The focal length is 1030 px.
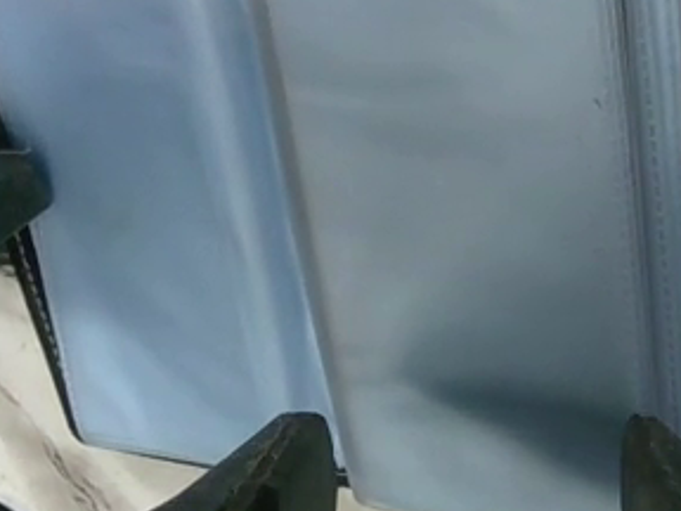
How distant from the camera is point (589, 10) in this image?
0.128 m

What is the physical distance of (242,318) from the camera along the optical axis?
0.615 feet

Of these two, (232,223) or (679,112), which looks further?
(232,223)

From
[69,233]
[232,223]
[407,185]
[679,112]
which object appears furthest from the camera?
[69,233]

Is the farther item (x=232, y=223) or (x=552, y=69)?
(x=232, y=223)

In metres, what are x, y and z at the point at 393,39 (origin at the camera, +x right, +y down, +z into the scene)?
(0.008, -0.030, 0.145)

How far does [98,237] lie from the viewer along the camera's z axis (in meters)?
0.203

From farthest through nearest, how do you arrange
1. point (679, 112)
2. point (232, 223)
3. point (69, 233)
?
point (69, 233), point (232, 223), point (679, 112)

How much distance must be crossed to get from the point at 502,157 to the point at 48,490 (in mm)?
173

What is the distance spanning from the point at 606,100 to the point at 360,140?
40 mm

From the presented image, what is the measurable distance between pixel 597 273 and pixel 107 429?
127 mm

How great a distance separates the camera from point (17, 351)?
0.819ft

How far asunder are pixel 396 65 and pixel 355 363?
0.052 meters

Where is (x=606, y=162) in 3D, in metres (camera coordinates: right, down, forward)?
(0.036, -0.013, 0.134)

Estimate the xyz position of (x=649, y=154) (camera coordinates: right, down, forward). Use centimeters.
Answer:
(4.1, -1.3, 13.1)

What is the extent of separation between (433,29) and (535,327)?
0.045 metres

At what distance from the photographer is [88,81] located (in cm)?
18.8

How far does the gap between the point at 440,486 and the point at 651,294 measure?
0.178 ft

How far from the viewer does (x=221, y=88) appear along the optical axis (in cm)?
16.9

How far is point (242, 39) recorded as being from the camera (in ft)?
0.531

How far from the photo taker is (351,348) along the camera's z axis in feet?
0.563

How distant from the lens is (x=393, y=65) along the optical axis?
0.147m

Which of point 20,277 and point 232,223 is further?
point 20,277
